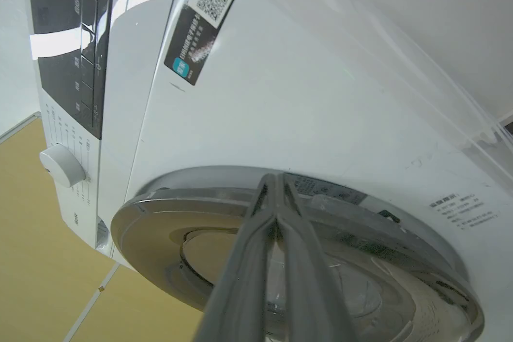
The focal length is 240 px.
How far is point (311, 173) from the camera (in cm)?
20.4
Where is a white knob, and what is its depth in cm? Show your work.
Pixel: (62, 165)
Edge pixels: (48, 147), (76, 183)
Size in the image = √((76 - 48)² + (183 - 147)²) = 46 px
True size ≈ 6.3 cm
Distance from the camera = focal length · true size / size in the image = 240 · 6.3 / 46 = 32.9 cm
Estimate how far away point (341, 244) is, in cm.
18.9
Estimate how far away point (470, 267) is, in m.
0.23
